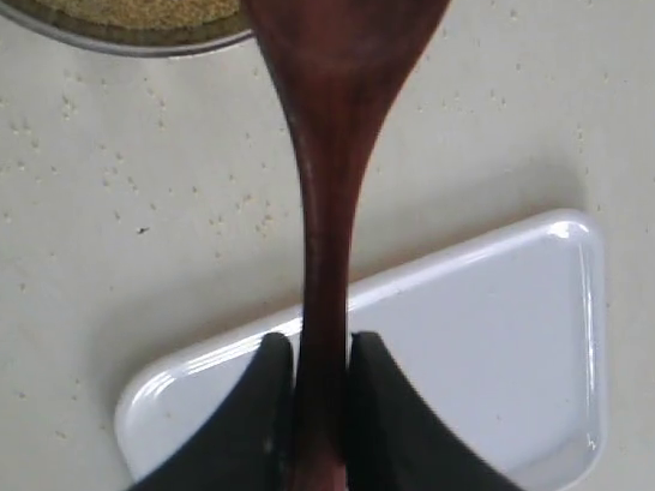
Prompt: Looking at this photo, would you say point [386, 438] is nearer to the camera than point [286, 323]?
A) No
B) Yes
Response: B)

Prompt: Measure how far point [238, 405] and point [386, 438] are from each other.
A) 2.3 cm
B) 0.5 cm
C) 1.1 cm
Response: A)

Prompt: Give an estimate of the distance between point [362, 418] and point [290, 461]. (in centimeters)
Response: 1.7 cm.

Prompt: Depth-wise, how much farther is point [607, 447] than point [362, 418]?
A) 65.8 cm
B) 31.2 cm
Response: B)

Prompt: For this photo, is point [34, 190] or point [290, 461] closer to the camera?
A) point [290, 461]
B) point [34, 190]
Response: A)

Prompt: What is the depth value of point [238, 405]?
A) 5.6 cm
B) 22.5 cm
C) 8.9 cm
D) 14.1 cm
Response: C)

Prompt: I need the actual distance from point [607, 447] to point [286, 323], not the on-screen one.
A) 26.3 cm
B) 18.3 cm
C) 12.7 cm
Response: A)

